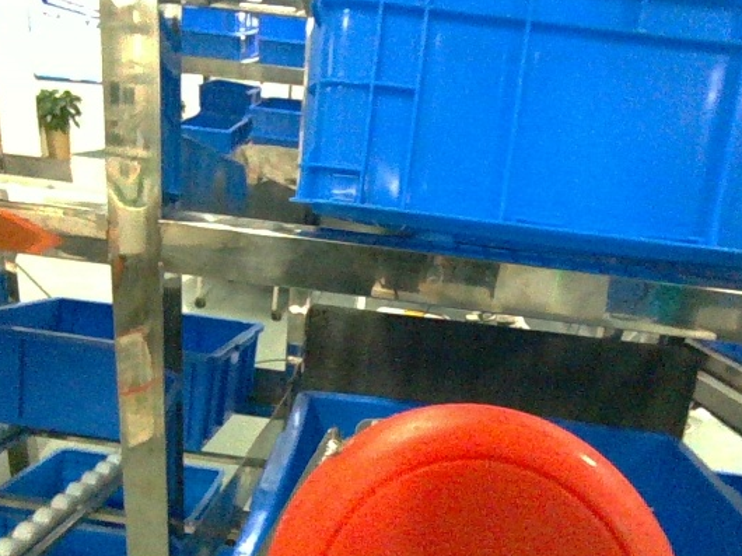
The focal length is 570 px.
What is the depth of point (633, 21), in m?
0.335
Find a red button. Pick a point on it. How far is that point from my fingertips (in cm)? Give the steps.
Where the fingertips would meet: pixel (425, 448), depth ~ 10.0 cm
Red button: pixel (479, 531), depth ~ 7.0 cm
Forward = object depth - fingertip depth = 7.0 - 10.0 = -3.0 cm
Right of the fingertips ~ 0.4 cm
Down from the fingertips ~ 0.3 cm
Distance = sqrt(forward**2 + right**2 + down**2) = sqrt((-3.0)**2 + 0.4**2 + 0.3**2) = 3.0 cm
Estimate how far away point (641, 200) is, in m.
0.357
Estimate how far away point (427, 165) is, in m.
0.356
